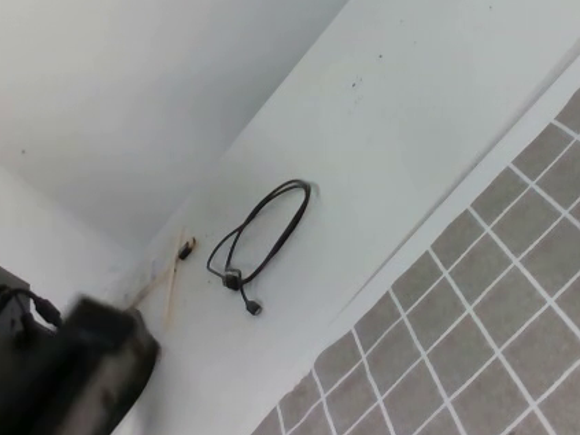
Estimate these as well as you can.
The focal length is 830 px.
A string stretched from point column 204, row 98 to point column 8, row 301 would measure 23.3 in.
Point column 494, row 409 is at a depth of 16.4 in.
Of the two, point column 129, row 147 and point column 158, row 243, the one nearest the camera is point column 158, row 243.
